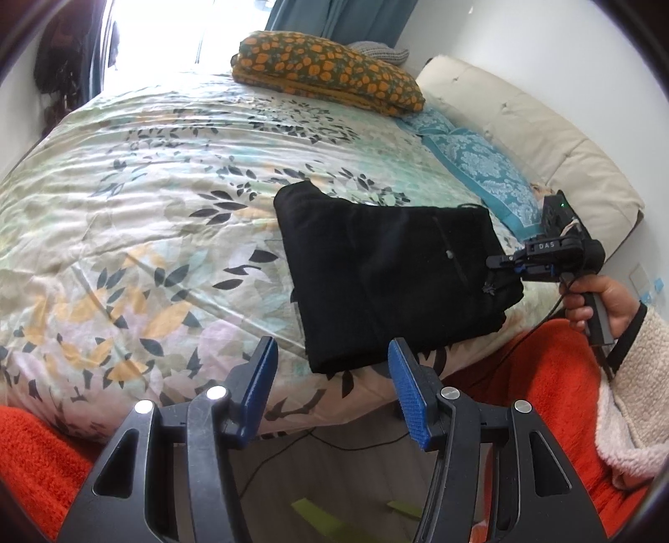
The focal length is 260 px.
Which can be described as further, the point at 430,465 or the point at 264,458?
the point at 430,465

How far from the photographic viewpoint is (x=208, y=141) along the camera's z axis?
44.4 centimetres

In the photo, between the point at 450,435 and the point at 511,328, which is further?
the point at 511,328

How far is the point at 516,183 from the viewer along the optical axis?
2.492ft

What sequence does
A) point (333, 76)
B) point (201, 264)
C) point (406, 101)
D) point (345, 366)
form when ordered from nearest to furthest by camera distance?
point (345, 366)
point (201, 264)
point (333, 76)
point (406, 101)

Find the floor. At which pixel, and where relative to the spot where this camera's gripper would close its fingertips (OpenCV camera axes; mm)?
(337, 439), offset (16, 393, 452)

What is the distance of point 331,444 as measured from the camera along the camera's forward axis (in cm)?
56.9

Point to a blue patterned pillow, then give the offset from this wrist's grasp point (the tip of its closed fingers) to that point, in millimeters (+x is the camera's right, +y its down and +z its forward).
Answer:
[477, 163], offset (599, -499, 732)

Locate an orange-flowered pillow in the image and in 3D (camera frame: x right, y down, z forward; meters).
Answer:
(330, 71), at (-0.002, -0.885, 0.856)

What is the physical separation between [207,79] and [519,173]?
1.500 meters

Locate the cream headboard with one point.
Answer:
[544,138]

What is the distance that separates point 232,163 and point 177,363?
1.191 ft

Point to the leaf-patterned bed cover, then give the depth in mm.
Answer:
(146, 217), 269 mm

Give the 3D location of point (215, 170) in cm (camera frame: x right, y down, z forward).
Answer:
(-19.8, -18.1, 38.2)

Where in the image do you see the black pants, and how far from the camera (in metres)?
[389,276], 0.266 metres

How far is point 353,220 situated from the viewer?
296 mm

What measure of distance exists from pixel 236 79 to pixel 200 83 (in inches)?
6.77

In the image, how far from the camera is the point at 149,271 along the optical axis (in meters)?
0.222

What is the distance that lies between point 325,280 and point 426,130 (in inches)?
46.71

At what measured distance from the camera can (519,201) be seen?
70.3cm

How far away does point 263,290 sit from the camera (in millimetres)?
263

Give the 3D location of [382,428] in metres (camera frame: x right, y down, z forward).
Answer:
(0.146, 0.434, 0.635)

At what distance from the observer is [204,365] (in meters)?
0.188
